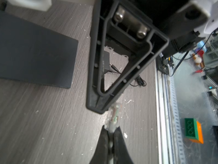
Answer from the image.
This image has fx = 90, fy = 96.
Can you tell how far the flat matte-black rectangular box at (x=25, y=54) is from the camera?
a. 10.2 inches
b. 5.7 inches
b. 5.7 inches
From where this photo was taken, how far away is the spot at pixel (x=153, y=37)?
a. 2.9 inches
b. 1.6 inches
a. 2.9 inches
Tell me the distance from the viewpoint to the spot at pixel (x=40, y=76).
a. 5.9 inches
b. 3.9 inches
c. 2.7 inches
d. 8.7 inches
a. 5.9 inches
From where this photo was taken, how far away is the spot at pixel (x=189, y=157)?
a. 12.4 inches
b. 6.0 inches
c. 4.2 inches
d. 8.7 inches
a. 12.4 inches
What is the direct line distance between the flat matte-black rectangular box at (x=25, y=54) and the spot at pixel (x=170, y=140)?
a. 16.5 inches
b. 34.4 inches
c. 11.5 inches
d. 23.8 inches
a. 16.5 inches
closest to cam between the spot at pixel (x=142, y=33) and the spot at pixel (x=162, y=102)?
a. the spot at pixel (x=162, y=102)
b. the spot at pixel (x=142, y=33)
b. the spot at pixel (x=142, y=33)
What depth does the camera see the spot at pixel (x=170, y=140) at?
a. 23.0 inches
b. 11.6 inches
b. 11.6 inches
